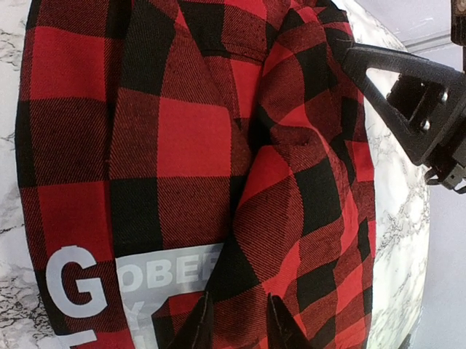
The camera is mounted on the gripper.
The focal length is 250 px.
If the white lettering seen at (71, 254) were pushed straight toward the flannel seen at (193, 155), which way would it move from the camera's view, right or left?
a. right
b. left
a
To tow the white lettering seen at (71, 254) toward the nearer side edge of the picture, do you pull it right?
a. yes
b. no
b
